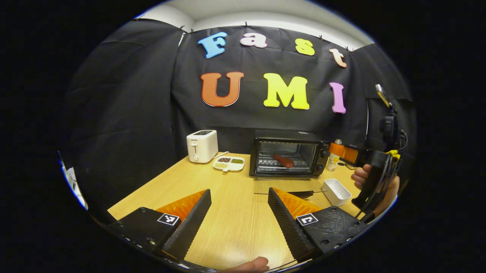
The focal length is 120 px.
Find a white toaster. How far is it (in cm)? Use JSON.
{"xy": [201, 139], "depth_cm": 54.0}
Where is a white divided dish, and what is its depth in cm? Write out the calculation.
Position in the image: (220, 165)
Edges: (213, 164), (244, 164)
Span in the image = 244 − 213 = 31 px
True span ≈ 15.0 cm
Distance = focal length × true span ÷ span in the image = 120 × 15.0 ÷ 31 = 58.1 cm
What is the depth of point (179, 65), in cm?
65.6
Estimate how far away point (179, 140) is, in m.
0.829
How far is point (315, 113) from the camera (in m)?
0.723
